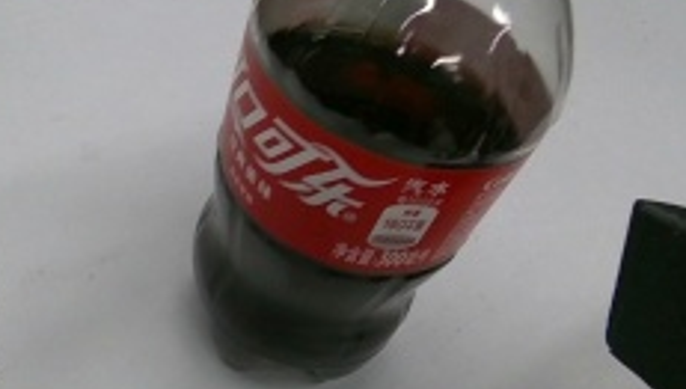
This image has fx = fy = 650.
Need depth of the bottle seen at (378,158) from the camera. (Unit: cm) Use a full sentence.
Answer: Measured from the camera, the bottle seen at (378,158) is 11.3 centimetres away.
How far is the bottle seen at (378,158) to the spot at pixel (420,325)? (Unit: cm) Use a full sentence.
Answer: In the real scene, the bottle seen at (378,158) and the spot at pixel (420,325) are separated by 10.8 centimetres, point to point.
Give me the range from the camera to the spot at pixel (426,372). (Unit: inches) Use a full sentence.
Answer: The spot at pixel (426,372) sits 7.8 inches from the camera.
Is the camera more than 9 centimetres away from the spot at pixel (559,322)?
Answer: Yes.
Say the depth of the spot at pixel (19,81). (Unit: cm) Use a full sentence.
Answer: In this image, the depth of the spot at pixel (19,81) is roughly 22.1 centimetres.
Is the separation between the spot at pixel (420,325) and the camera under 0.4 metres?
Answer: Yes.
